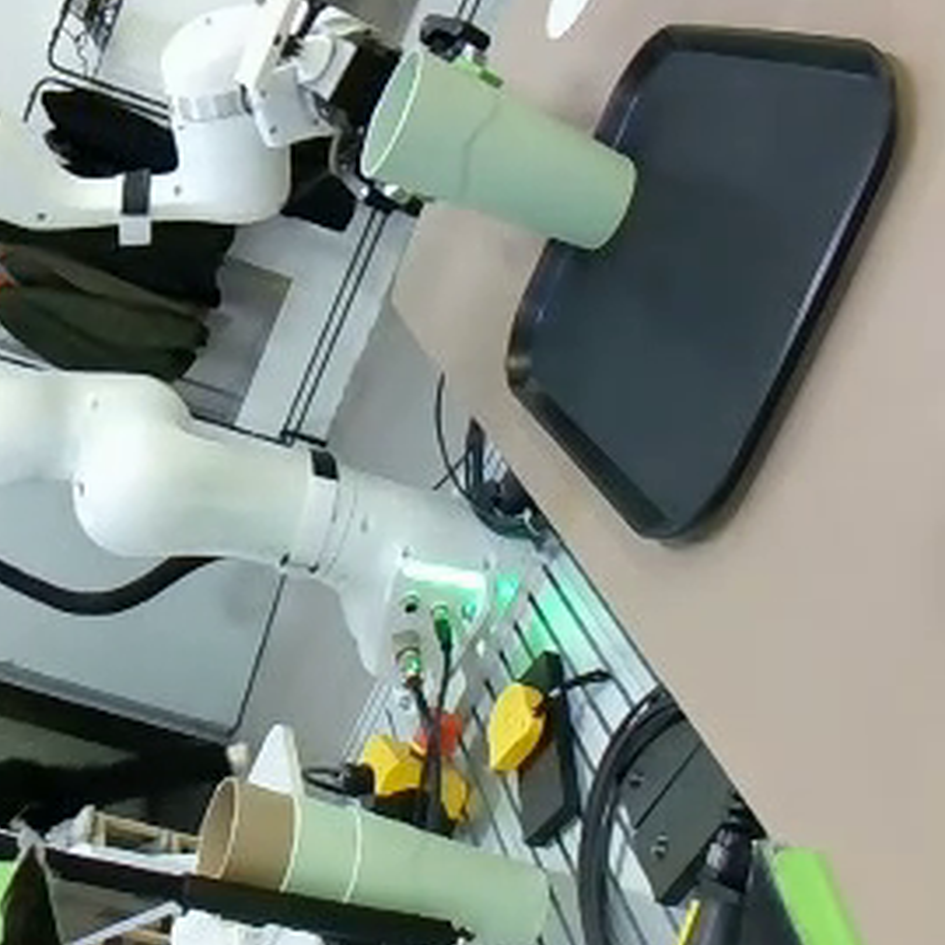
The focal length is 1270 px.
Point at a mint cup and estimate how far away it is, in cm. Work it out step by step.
Location: (453, 138)
Edges: (483, 213), (520, 100)
Size in pixels = √((520 − 483)² + (213 − 100)²) = 119 px
Real size ≈ 7.4 cm
Depth = focal length × real size / size in pixels = 1270 × 7.4 / 119 = 79.0 cm
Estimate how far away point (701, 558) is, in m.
0.586
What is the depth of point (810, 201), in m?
0.573
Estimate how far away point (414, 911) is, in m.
0.851
